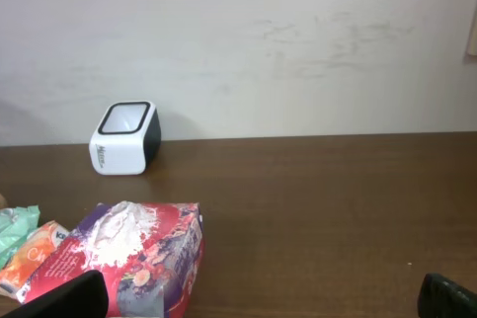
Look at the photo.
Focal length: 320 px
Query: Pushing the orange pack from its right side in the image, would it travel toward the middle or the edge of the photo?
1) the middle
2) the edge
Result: 2
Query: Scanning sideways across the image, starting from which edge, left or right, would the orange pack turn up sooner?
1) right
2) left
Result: 2
